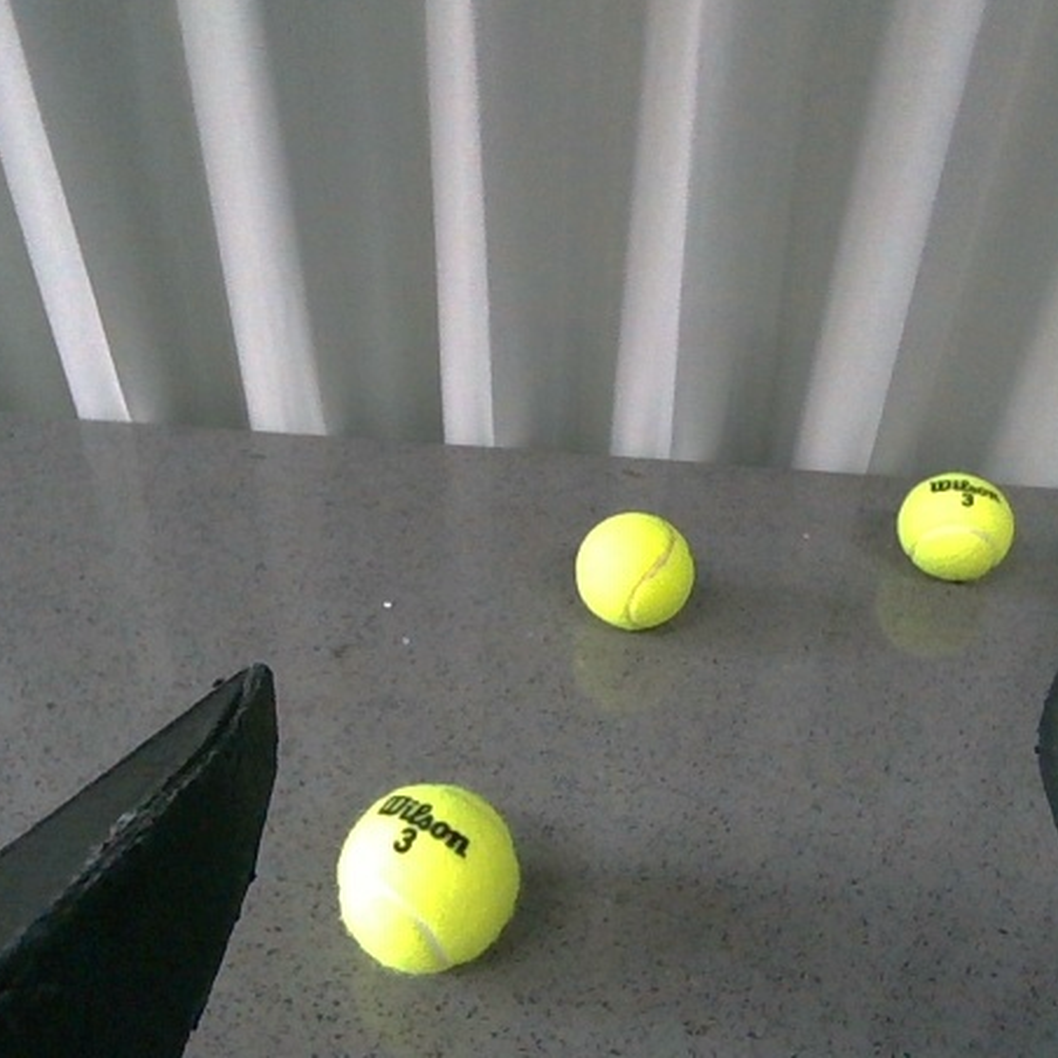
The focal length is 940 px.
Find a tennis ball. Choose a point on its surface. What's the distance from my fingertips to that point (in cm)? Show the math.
Where the fingertips would meet: pixel (647, 707), depth ~ 10.2 cm
Tennis ball: pixel (427, 876), depth ~ 32.9 cm
Forward = object depth - fingertip depth = 32.9 - 10.2 = 22.7 cm
Right of the fingertips ~ -5.8 cm
Down from the fingertips ~ 10.8 cm
Distance = sqrt(forward**2 + right**2 + down**2) = sqrt(22.7**2 + (-5.8)**2 + 10.8**2) = 25.8 cm
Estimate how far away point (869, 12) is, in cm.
55.8
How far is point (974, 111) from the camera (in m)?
0.573
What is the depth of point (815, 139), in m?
0.603
